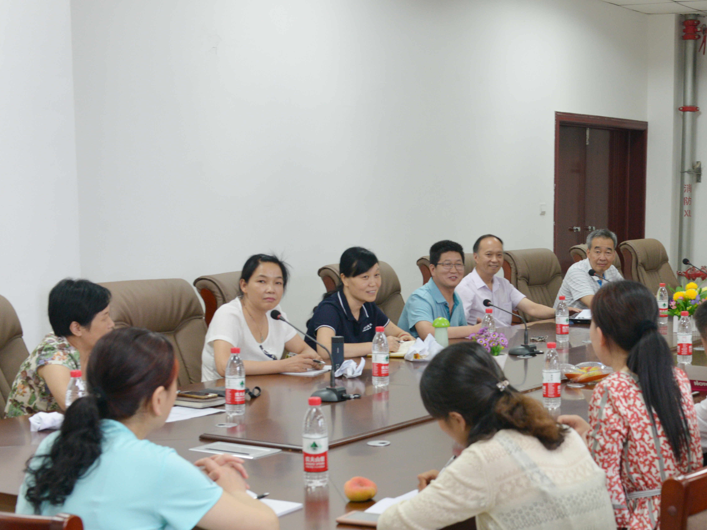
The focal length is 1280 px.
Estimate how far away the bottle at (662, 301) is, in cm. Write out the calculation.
Edge pixels: (661, 281), (664, 318)
Physical size parallel to the image plane ≈ 22.3 cm
Size in the image = √((664 − 661)² + (318 − 281)²) = 37 px
Distance from the camera = focal length × physical size ÷ size in the image = 1280 × 22.3 ÷ 37 = 771.5 cm
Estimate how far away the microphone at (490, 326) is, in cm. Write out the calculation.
Edge pixels: (483, 300), (537, 355)
Physical size parallel to the image plane ≈ 36.7 cm
Size in the image = √((537 − 483)² + (355 − 300)²) = 77 px
Distance from the camera = focal length × physical size ÷ size in the image = 1280 × 36.7 ÷ 77 = 610.1 cm
